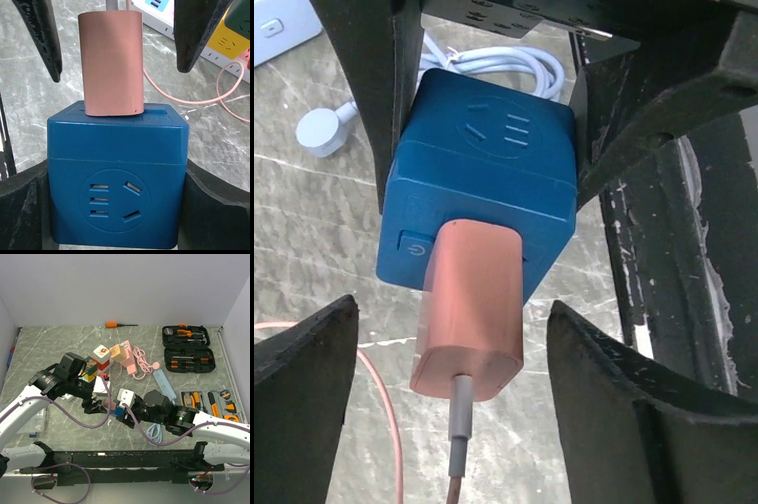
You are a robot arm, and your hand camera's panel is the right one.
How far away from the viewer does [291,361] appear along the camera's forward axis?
0.09 m

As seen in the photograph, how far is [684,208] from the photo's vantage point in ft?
1.22

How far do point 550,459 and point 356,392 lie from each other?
0.16m

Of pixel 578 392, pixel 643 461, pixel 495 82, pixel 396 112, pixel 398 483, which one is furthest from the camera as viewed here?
pixel 495 82

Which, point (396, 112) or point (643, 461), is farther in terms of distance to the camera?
point (396, 112)

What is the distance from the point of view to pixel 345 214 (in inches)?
14.39

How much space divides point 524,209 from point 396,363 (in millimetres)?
252

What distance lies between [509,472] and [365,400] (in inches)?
4.82

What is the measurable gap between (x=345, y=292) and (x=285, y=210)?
0.286 ft

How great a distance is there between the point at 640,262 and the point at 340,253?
24.1cm

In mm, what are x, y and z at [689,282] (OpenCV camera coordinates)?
(142, 23, 363)

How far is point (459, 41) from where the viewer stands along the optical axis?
388 mm

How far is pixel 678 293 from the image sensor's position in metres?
0.36

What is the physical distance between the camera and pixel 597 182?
0.15 meters

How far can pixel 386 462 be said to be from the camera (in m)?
0.34

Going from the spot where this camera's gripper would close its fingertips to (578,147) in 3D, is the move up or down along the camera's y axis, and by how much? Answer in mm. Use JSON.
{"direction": "up", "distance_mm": 55}

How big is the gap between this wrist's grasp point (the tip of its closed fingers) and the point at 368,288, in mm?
229

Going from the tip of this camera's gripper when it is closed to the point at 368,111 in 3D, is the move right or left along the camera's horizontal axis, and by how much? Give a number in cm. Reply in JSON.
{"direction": "left", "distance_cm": 2.4}

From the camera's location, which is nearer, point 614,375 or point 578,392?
point 614,375

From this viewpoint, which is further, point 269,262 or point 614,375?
point 269,262

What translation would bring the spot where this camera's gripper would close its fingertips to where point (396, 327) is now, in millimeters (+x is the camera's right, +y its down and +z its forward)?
(-69, 42, 205)

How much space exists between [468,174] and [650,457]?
0.09 metres

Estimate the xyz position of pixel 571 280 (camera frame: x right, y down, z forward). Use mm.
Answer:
(51, 22, 363)

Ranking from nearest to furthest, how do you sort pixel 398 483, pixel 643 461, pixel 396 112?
pixel 643 461 < pixel 396 112 < pixel 398 483

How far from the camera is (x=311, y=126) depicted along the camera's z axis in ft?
1.11

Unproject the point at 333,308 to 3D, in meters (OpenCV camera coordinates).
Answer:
(-0.049, 0.016, 0.125)

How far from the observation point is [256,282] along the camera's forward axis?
35.5 centimetres
